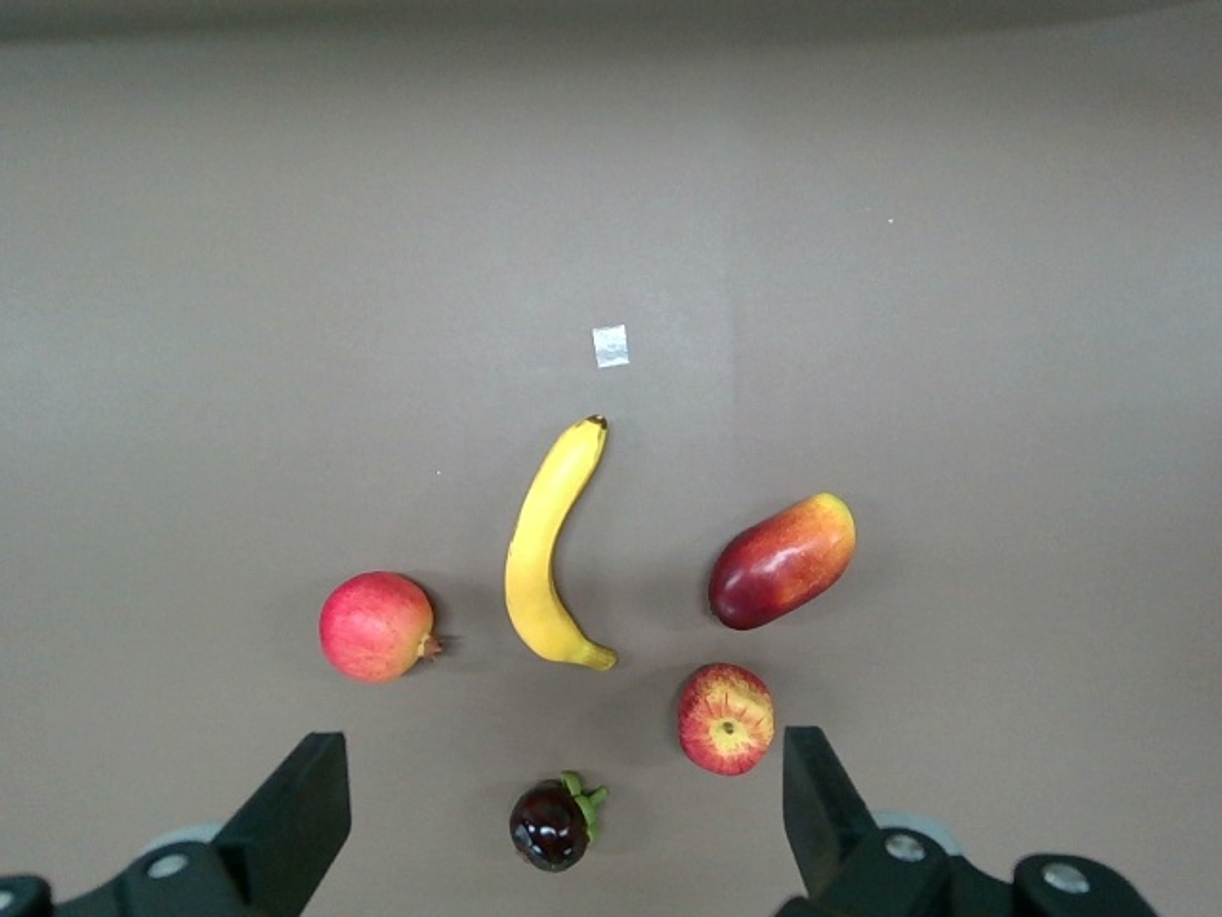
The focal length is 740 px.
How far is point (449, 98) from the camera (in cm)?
54.8
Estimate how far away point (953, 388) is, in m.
0.556
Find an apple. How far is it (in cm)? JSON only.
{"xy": [726, 719], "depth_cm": 50.6}
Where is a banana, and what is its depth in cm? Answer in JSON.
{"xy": [533, 556], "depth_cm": 53.6}
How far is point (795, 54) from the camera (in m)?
0.542
